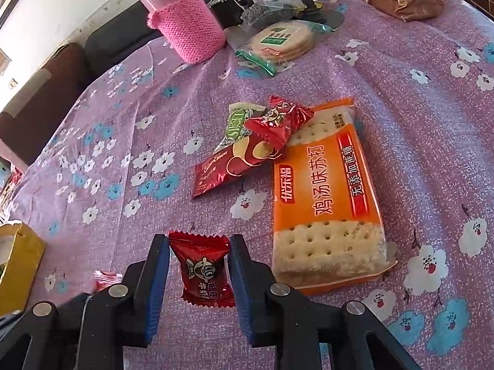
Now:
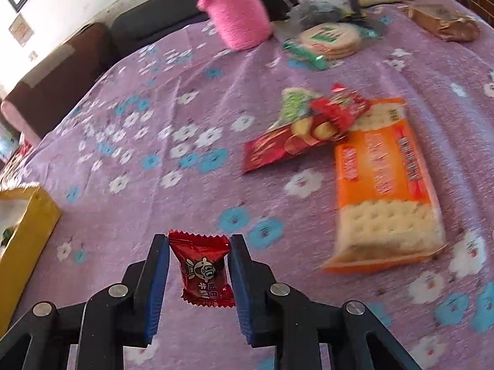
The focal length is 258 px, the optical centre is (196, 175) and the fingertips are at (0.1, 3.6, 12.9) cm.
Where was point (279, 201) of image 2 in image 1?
[225, 224]
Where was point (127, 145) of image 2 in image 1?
[96, 175]
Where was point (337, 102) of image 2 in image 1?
[271, 120]
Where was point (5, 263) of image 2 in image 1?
[0, 299]
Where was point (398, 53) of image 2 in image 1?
[352, 44]
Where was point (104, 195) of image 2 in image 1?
[79, 226]
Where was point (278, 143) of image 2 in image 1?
[221, 166]
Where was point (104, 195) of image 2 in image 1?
[78, 226]
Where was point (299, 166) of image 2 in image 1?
[243, 186]
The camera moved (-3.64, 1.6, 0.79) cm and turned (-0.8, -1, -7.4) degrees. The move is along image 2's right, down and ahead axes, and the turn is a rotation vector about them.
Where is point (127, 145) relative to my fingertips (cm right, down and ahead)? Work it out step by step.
In image 1: (96, 175)
Lens distortion: too large to triangulate
Depth ≈ 30.2 cm
Right of the camera ≈ -8.3 cm
Down from the camera ≈ -3.7 cm
From the fingertips = (right, down, depth) − fingertips = (-8.3, -3.7, 30.2) − (0.1, 3.6, 12.9) = (-8.4, -7.3, 17.3) cm
Between the fingers? no
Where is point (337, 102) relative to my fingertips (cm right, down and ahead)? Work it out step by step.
In image 1: (271, 120)
Lens distortion: too large to triangulate
Depth ≈ 13.8 cm
Right of the camera ≈ 8.8 cm
Down from the camera ≈ -4.6 cm
From the fingertips = (right, down, depth) − fingertips = (8.8, -4.6, 13.8) − (0.1, 3.6, 12.9) = (8.7, -8.2, 0.9) cm
Between the fingers? no
